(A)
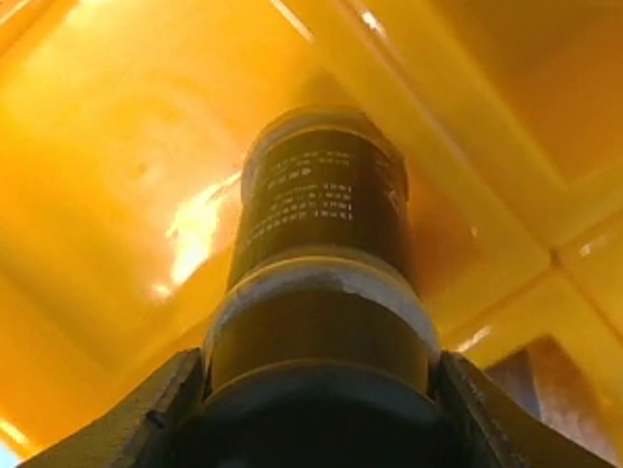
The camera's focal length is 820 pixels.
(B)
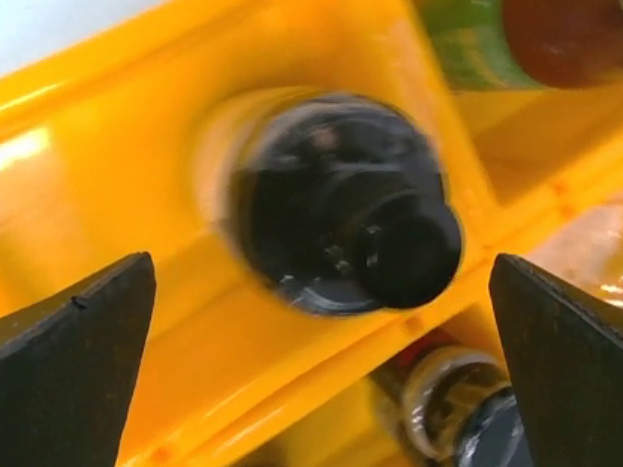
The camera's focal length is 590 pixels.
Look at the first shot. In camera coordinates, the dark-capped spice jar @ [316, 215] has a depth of 152 mm.
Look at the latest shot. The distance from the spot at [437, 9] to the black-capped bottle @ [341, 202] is 124 mm.
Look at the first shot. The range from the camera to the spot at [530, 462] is 90 mm.
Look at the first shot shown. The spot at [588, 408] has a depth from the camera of 182 mm.
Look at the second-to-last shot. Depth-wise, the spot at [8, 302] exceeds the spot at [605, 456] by 82 mm.
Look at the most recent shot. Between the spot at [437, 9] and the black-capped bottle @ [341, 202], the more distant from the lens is the spot at [437, 9].
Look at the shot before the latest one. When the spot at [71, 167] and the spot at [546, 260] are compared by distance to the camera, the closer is the spot at [546, 260].
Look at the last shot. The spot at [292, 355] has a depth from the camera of 189 mm.
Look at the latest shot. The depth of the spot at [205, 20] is 159 mm.
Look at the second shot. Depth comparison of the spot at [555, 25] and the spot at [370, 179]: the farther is the spot at [555, 25].
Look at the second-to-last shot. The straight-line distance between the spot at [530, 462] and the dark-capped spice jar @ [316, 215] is 73 mm.
